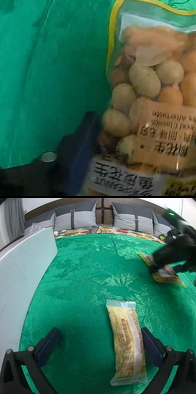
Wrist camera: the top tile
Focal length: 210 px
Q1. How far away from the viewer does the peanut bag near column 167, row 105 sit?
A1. It's about 9.8 centimetres away.

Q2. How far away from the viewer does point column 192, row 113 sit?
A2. It's about 9.4 centimetres away.

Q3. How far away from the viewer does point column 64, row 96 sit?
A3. It's about 14.4 centimetres away.

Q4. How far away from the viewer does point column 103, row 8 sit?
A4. It's about 15.0 centimetres away.

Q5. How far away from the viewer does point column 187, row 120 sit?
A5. It's about 9.4 centimetres away.

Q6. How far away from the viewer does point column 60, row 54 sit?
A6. It's about 15.1 centimetres away.

